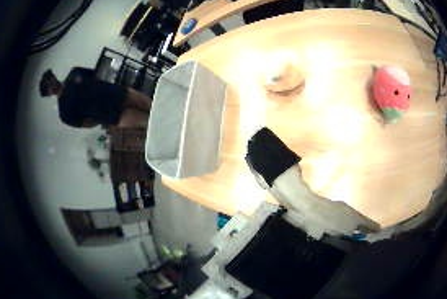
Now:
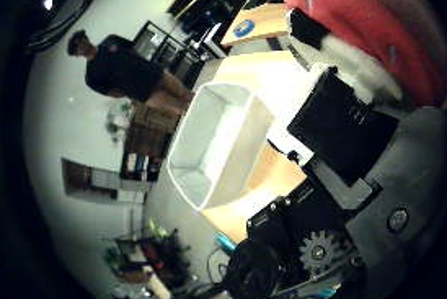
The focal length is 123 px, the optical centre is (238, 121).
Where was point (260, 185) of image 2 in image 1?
[232, 146]
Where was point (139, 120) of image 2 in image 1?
[118, 147]
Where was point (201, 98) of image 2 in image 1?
[162, 89]
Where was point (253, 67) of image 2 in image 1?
[203, 54]
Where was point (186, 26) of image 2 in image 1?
[141, 45]
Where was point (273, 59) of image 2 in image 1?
[219, 42]
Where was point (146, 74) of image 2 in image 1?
[112, 95]
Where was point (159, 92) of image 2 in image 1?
[128, 111]
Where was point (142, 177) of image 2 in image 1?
[139, 205]
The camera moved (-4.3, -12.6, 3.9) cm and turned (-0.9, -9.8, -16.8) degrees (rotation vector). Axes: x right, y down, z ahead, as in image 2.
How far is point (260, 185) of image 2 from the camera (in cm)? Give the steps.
Match in image 1: (232, 146)
Lens distortion: too large to triangulate
Estimated depth: about 35.9 cm
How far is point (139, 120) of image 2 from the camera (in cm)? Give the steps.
Match in image 1: (118, 147)
Lens distortion: too large to triangulate
Estimated depth: about 174.6 cm
